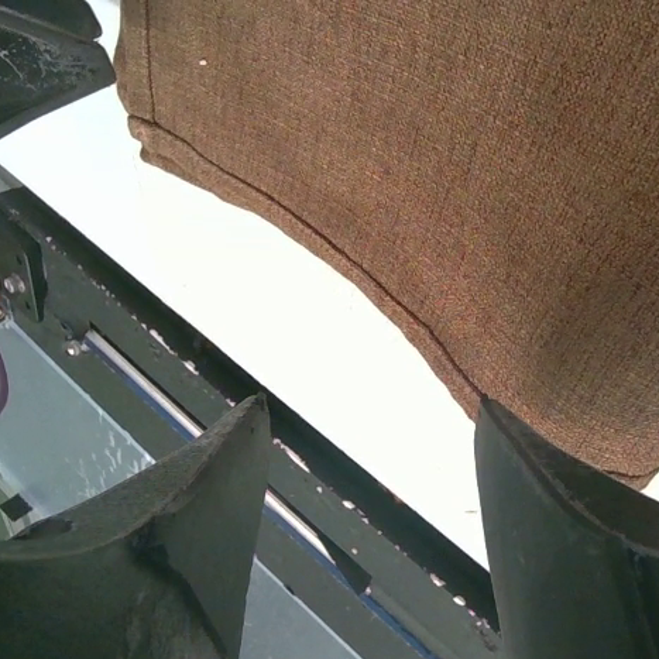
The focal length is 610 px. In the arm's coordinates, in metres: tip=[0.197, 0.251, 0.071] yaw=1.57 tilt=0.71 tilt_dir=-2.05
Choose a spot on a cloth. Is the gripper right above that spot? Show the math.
Cloth: at (590, 179)
Spot straight below the gripper: (472, 322)
Error right in the picture ≈ 0.027 m
Error up in the picture ≈ 0.050 m
Picture right, in the arm's axes = (cos(yaw), sin(yaw)) = (cos(1.57), sin(1.57)) = (0.001, 1.000)
Picture up, in the arm's axes = (-sin(yaw), cos(yaw)) = (-1.000, 0.001)
Move = error right * picture right + error up * picture up = 0.027 * (0.001, 1.000) + 0.050 * (-1.000, 0.001) = (-0.050, 0.027) m
Goal = tip + move = (0.197, 0.251) + (-0.050, 0.027) = (0.147, 0.278) m
Length of the move = sqrt((-0.050)^2 + 0.027^2) = 0.057 m
Lined up (within 0.02 m)? 0.057 >= 0.02, so no
